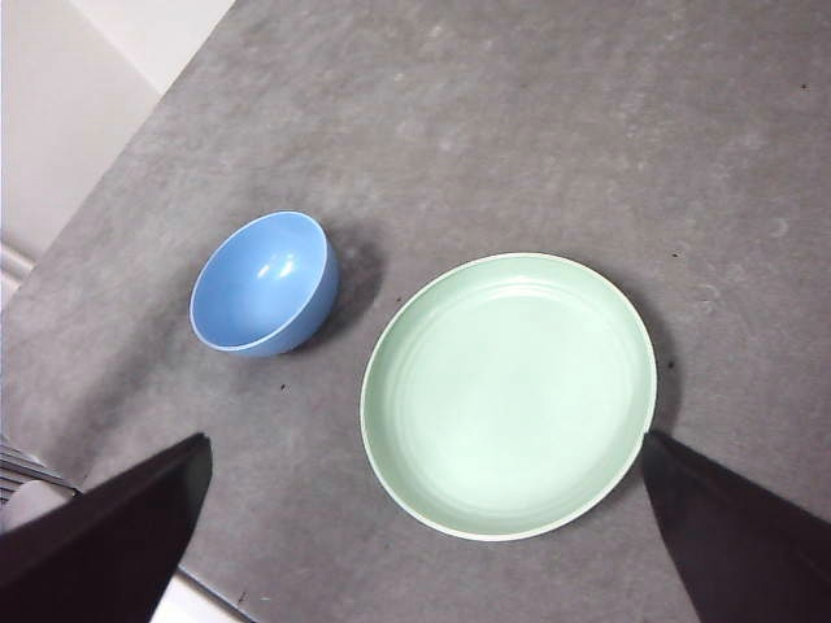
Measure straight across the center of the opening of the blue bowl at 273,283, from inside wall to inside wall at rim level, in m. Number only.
0.127
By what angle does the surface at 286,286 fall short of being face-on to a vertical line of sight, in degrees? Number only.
15
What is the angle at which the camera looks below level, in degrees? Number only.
51
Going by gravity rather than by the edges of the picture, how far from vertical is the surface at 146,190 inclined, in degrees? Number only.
90
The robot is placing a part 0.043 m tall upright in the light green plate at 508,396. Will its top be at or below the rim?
no
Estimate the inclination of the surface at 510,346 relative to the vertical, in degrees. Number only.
88
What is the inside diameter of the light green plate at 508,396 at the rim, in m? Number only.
0.184
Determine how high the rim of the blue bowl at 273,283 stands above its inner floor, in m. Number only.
0.051
